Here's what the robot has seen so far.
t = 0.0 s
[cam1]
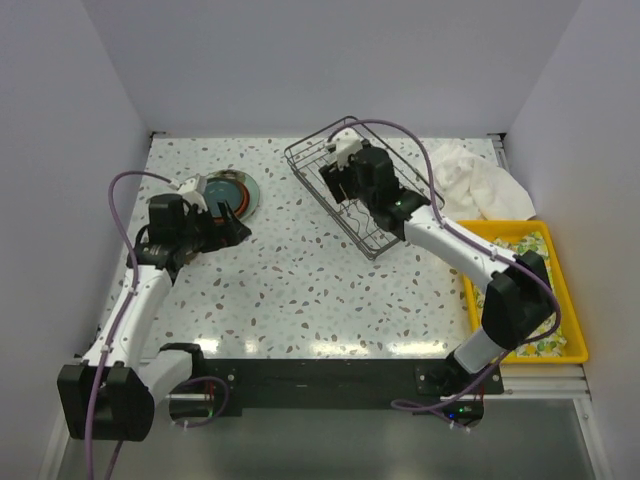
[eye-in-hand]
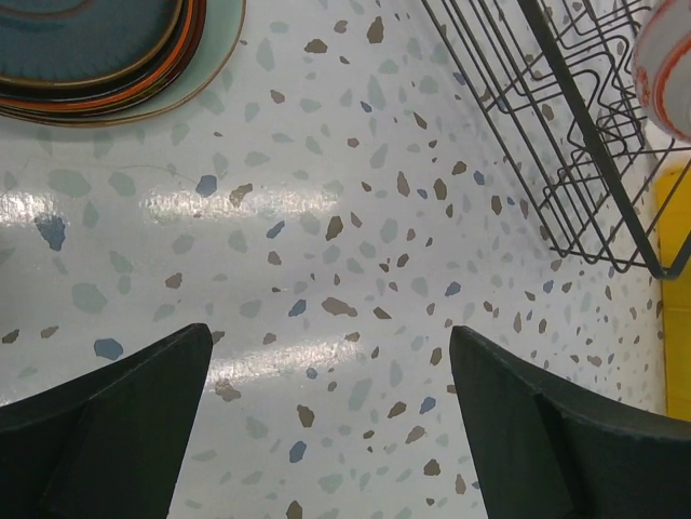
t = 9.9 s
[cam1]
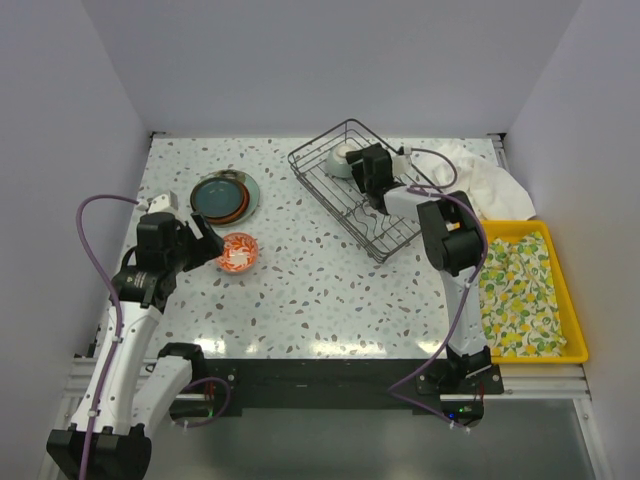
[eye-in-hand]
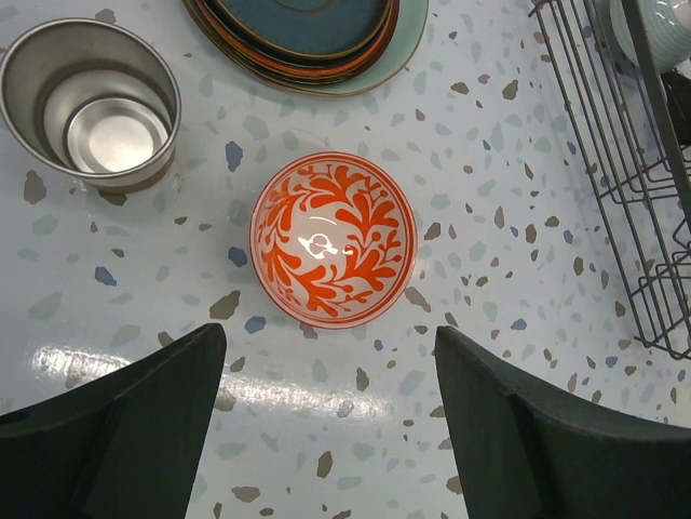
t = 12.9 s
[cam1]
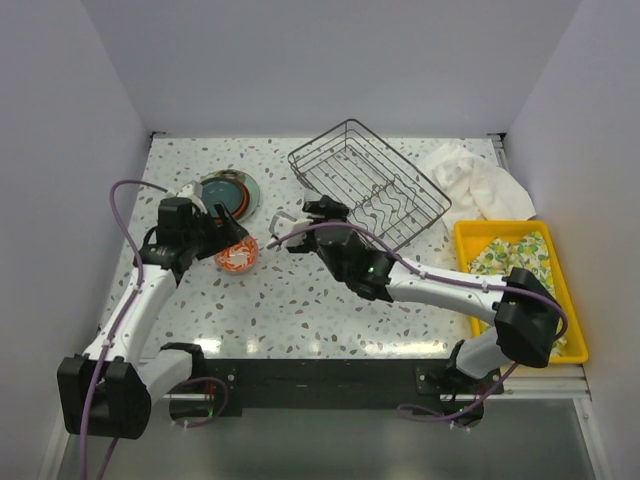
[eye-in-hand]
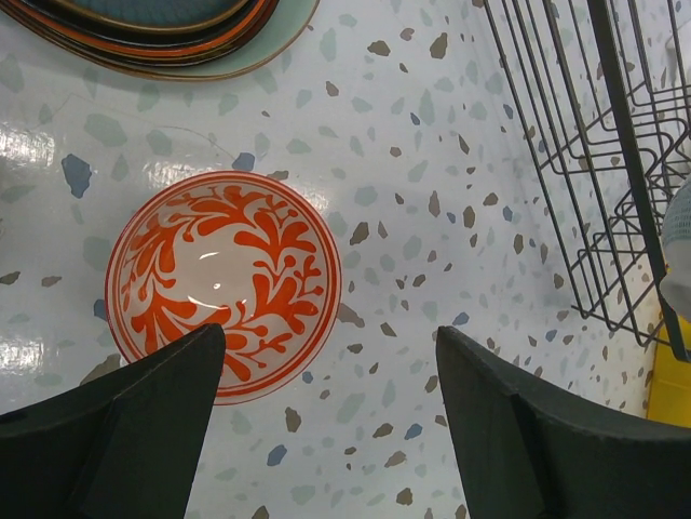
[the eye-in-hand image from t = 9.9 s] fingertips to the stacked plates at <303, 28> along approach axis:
22 cm
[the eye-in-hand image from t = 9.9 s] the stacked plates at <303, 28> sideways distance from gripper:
2 cm left
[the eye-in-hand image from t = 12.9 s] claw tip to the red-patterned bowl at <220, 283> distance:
12 cm
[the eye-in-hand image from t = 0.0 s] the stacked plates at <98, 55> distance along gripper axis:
13 cm
